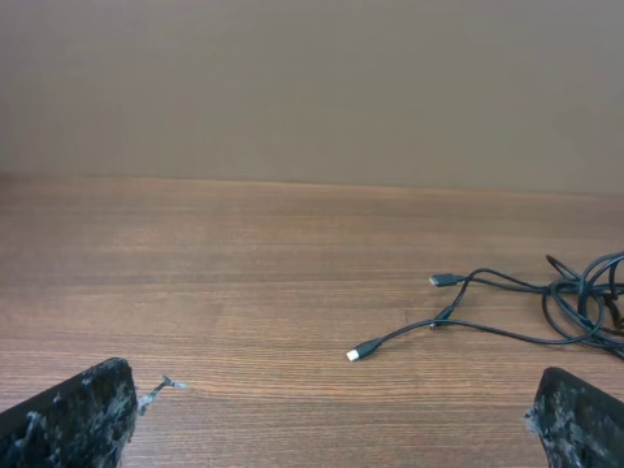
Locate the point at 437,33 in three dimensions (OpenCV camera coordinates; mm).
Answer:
(156, -250, 513)

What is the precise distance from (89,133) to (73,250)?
0.736 feet

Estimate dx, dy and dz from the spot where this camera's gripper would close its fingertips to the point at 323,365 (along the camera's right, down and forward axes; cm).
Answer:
(0.3, 6.7, 22.7)

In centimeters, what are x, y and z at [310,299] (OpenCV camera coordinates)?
(-0.1, 6.0, 39.0)

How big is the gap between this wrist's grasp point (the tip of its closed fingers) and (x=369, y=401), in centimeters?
21.8

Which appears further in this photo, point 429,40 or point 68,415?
point 429,40

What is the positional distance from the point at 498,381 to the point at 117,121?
1.846ft

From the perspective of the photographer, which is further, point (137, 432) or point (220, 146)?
point (220, 146)

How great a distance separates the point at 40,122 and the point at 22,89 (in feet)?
0.149

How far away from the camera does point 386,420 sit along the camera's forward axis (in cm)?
28.0

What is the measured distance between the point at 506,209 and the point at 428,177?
0.120m

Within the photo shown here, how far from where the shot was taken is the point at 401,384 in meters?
0.307

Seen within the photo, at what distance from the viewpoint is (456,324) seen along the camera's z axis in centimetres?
36.1

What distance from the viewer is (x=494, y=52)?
520 mm

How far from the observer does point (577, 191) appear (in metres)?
0.615

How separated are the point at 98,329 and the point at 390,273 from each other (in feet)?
0.876

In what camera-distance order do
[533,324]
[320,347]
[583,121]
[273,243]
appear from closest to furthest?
[320,347], [533,324], [273,243], [583,121]

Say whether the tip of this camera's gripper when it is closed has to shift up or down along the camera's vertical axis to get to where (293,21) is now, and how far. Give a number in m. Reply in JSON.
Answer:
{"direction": "up", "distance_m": 0.294}

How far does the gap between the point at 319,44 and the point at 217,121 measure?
17.1 cm

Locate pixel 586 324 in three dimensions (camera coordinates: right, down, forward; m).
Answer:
(0.236, 0.078, 0.344)

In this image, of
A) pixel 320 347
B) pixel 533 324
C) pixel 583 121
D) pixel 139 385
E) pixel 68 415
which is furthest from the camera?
pixel 583 121

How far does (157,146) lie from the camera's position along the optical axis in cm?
61.0

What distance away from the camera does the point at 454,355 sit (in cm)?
33.1

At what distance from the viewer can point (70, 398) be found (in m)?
0.076

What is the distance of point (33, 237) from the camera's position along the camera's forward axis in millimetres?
475

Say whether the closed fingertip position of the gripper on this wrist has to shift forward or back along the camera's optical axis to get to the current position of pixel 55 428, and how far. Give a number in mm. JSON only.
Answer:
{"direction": "back", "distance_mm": 22}
